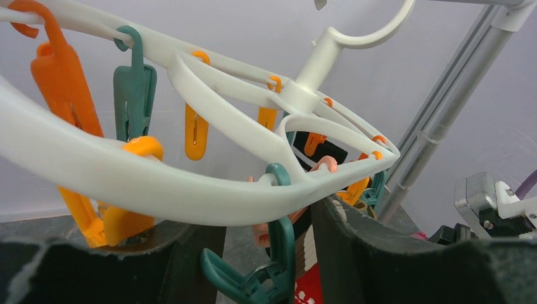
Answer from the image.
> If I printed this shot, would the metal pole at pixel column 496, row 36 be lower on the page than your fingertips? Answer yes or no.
No.
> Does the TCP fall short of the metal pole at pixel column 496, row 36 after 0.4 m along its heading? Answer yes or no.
No.
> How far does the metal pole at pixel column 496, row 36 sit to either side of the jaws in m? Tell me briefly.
Should be 0.232 m right.
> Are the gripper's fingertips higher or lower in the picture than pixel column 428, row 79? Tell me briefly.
In the picture, the gripper's fingertips appear lower than pixel column 428, row 79.
